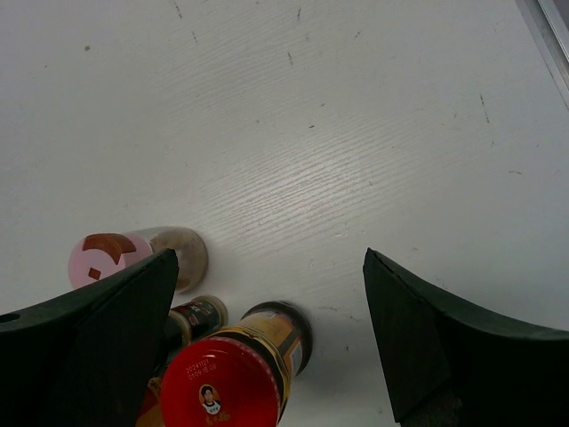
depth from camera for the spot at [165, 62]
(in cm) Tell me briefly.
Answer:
Roughly 35.1 cm.
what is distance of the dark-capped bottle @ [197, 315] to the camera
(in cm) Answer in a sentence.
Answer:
It's roughly 27.7 cm from the lens.
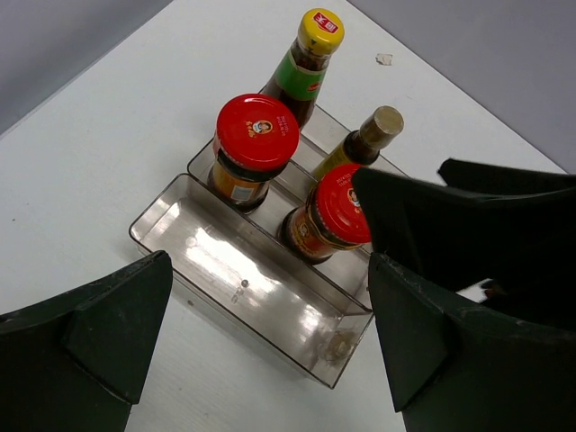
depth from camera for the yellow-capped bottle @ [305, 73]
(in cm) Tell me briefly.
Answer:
Roughly 27.9 cm.
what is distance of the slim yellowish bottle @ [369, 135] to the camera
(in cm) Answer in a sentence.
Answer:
It's roughly 30.0 cm from the lens.
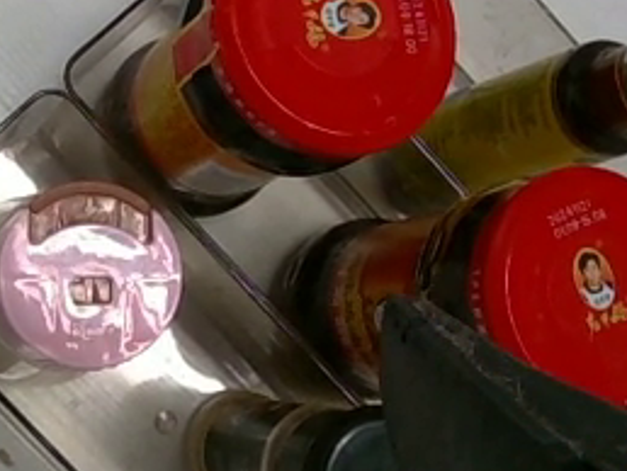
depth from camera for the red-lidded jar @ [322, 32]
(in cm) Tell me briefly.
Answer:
Roughly 23.3 cm.
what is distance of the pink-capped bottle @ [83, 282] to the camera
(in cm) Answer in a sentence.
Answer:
It's roughly 22.7 cm from the lens.
